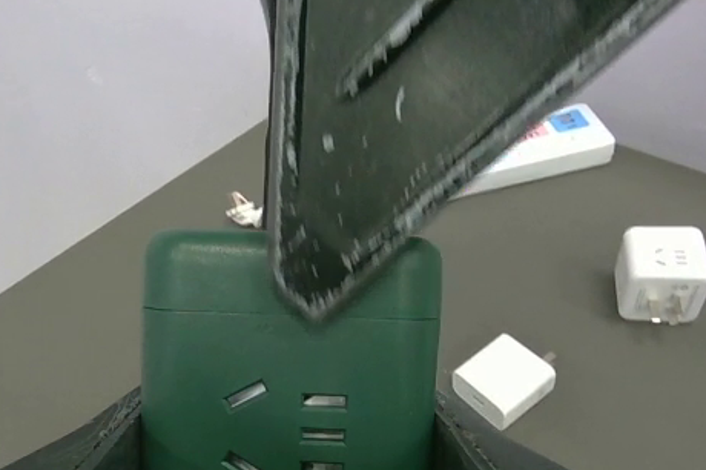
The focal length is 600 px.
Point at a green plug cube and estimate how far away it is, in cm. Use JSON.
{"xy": [286, 424], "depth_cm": 10.7}
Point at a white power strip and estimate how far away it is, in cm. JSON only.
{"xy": [570, 142], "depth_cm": 62.3}
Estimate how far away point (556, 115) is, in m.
0.653
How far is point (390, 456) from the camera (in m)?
0.107
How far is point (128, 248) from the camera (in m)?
0.721
